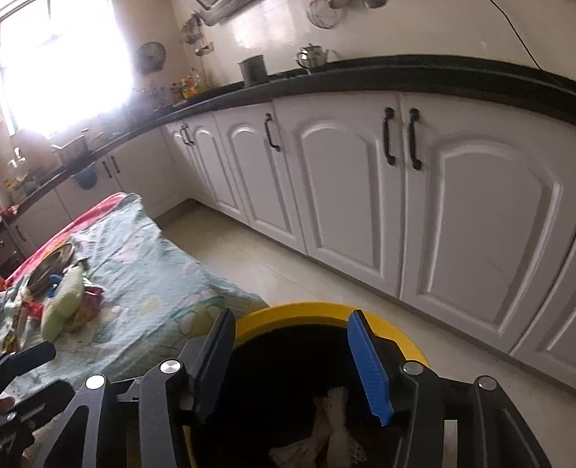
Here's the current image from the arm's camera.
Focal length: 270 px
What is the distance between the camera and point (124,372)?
approximately 21.4 centimeters
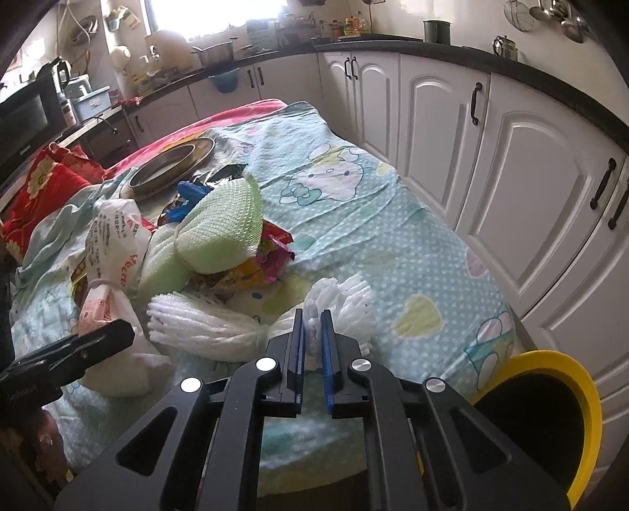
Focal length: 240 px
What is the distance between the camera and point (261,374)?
approximately 7.1 centimeters
